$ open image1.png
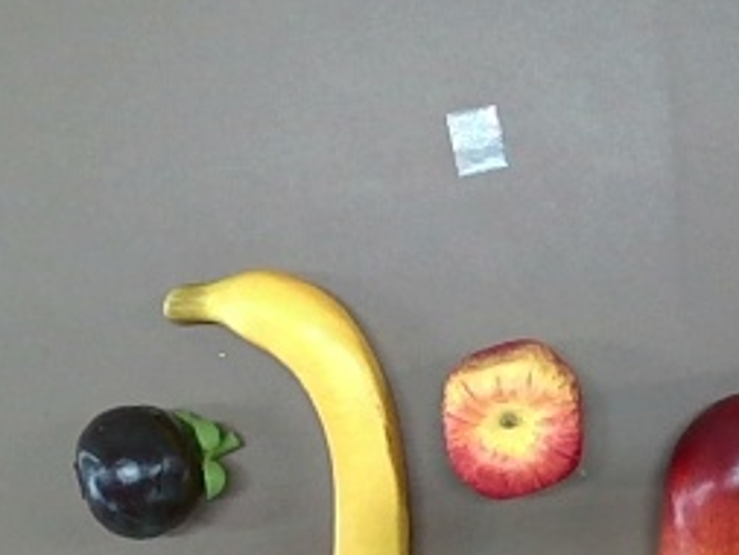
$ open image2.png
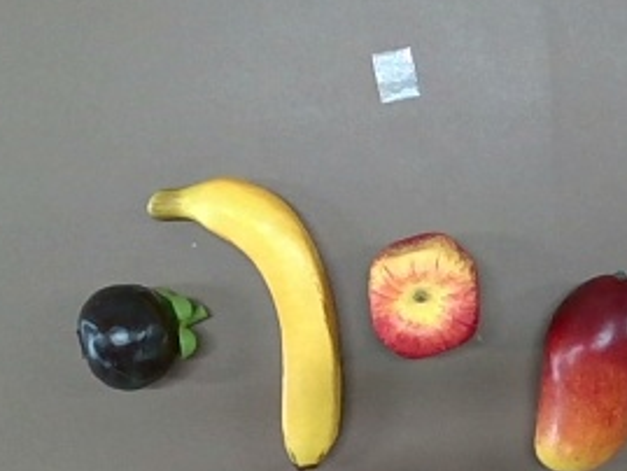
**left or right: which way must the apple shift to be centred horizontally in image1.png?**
left

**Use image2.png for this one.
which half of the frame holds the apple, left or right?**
right

